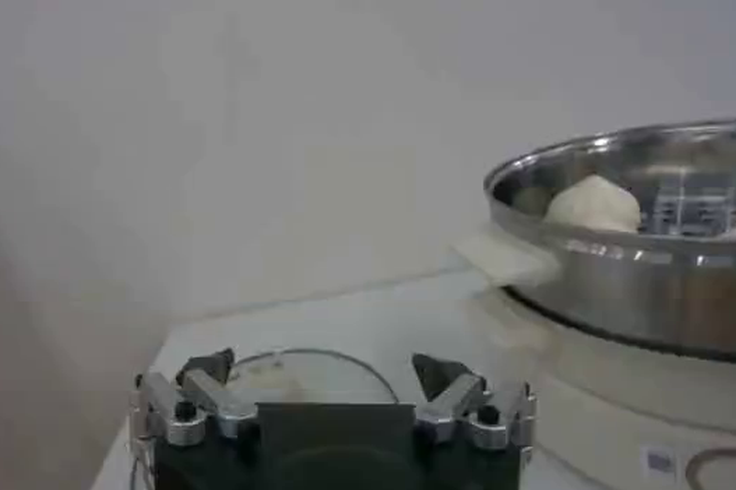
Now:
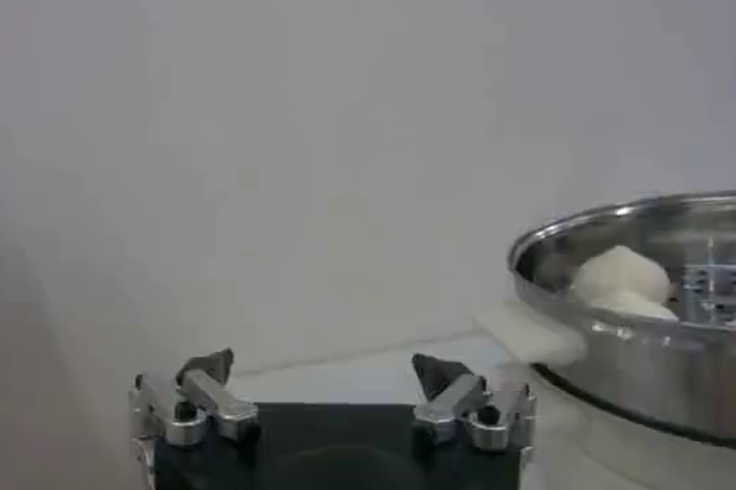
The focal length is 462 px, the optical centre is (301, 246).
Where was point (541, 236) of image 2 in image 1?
[519, 166]
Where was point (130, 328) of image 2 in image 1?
[100, 268]
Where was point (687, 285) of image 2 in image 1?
[657, 215]
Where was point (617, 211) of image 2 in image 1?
[596, 142]
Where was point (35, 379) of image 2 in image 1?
[2, 320]
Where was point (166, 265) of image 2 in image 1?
[135, 202]
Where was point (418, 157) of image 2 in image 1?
[396, 89]
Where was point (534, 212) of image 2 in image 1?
[511, 150]
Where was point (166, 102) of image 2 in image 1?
[130, 24]
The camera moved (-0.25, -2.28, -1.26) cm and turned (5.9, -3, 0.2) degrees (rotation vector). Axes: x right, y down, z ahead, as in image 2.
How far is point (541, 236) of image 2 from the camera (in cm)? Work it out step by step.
In image 1: (519, 166)
Lens distortion: small
Without the rotation = (519, 166) rotated by (-5.9, 3, -0.2) degrees = (546, 212)
Parallax in y = 212 - 236 = -24 px
Pixels from centre = 212 - 246 = -34 px
Depth = (focal length * move down - pixels from centre * move ahead) / parallax = (462 * (-2.28) - (-34) * (-1.26)) / (-24) = (-1053.36 - 42.84) / (-24) = -1096.2 / (-24) = 45.7 cm
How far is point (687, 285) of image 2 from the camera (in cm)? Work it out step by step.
In image 1: (657, 215)
Lens distortion: small
Without the rotation = (657, 215) rotated by (-5.9, 3, -0.2) degrees = (696, 261)
Parallax in y = 261 - 285 = -24 px
Pixels from centre = 261 - 246 = 15 px
Depth = (focal length * move down - pixels from centre * move ahead) / parallax = (462 * (-2.28) - 15 * (-1.26)) / (-24) = (-1053.36 - (-18.9)) / (-24) = -1034.46 / (-24) = 43.1 cm
